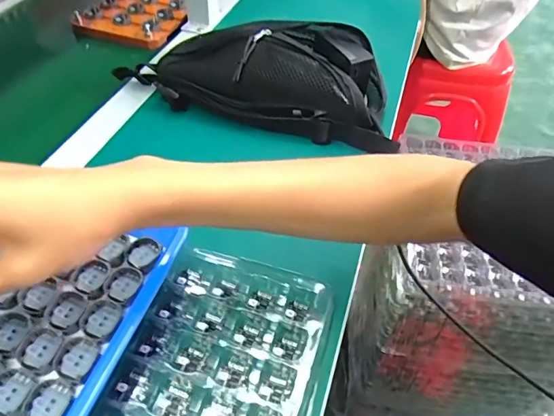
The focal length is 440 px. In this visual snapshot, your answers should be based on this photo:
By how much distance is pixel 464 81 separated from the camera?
1078 millimetres

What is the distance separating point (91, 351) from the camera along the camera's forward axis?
0.970 ft

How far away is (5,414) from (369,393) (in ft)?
2.236

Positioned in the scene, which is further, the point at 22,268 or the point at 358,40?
the point at 358,40

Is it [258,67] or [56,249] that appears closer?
[56,249]

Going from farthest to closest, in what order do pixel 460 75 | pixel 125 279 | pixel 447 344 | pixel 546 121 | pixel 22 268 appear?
pixel 546 121
pixel 460 75
pixel 447 344
pixel 125 279
pixel 22 268

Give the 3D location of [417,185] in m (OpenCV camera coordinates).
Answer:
(0.096, -0.016, 0.302)

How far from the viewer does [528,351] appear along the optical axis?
62.9 cm

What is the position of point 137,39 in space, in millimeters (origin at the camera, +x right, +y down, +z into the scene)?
(-199, -240, 626)

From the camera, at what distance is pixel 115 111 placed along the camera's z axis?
1.802ft

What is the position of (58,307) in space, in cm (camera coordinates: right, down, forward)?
(-15.5, 7.1, 31.2)

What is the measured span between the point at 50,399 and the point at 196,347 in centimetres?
10.0

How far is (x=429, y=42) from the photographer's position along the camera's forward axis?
39.91 inches

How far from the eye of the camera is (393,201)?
304 mm

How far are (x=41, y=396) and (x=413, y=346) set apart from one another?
1.751ft

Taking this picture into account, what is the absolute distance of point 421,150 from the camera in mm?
749

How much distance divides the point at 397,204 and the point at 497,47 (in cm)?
93.4

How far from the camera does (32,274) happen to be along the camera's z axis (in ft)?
0.783

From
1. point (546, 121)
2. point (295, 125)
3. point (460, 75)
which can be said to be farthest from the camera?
point (546, 121)

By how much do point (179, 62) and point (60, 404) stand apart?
0.399 metres

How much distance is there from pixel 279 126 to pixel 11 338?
325 millimetres

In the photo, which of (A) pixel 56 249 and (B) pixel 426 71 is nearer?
(A) pixel 56 249

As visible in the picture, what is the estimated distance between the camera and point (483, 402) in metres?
0.777
